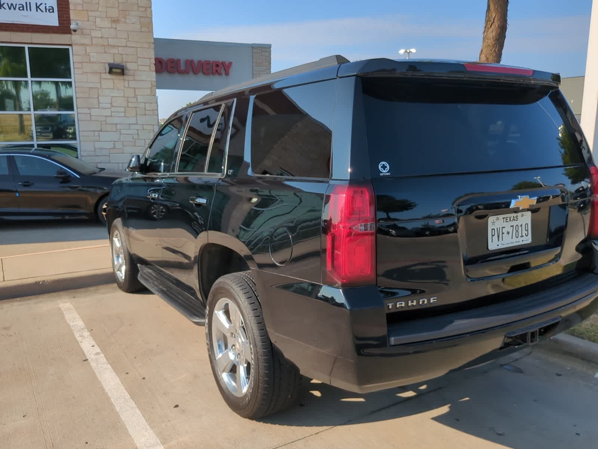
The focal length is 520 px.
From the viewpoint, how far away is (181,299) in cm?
399

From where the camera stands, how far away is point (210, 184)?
11.0ft

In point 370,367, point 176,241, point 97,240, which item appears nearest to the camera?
point 370,367

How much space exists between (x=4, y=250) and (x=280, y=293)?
6.71 meters

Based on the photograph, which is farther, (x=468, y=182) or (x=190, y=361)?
(x=190, y=361)

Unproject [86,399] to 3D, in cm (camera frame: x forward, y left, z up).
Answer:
(339, 140, -115)

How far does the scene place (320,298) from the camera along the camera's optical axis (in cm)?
232

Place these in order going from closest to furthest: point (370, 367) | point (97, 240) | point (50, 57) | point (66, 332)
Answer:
point (370, 367) → point (66, 332) → point (97, 240) → point (50, 57)

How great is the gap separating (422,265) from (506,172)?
707 millimetres

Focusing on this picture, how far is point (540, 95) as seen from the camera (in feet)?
9.62

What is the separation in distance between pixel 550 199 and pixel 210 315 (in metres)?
2.09

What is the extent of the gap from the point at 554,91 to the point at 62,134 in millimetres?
13080

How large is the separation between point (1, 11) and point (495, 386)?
13795 mm

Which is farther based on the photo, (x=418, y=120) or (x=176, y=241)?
(x=176, y=241)

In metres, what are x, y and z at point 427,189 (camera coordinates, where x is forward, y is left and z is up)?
(2.36, -0.59, 0.16)

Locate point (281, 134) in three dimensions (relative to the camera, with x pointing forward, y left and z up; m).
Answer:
(2.77, 0.09, 0.48)

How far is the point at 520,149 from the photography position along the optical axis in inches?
107

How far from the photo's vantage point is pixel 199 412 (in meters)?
3.21

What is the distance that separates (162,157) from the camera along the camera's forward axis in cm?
444

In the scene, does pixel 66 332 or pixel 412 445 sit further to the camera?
pixel 66 332

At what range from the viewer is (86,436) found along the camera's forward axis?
9.74 ft

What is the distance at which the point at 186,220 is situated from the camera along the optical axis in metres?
3.65

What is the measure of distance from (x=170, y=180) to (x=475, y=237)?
244cm
